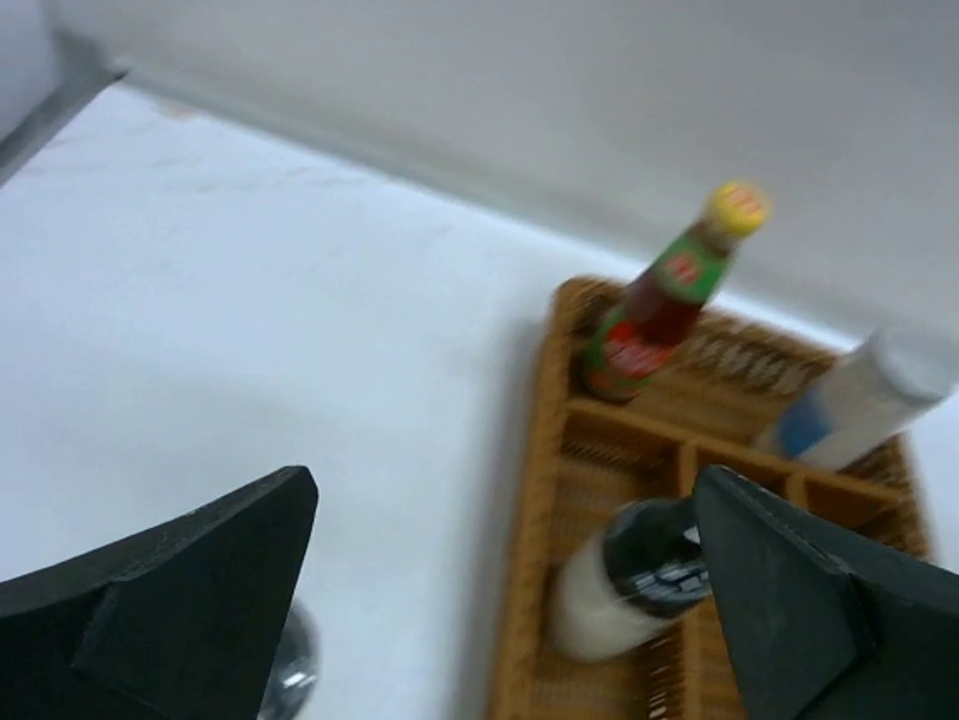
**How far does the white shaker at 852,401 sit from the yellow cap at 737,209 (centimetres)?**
15.2 centimetres

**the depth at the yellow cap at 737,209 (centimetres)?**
35.8 centimetres

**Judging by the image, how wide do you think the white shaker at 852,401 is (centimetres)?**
5.9 centimetres

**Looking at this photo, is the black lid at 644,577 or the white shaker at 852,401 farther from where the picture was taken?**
the white shaker

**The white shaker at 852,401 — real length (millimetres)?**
127 millimetres

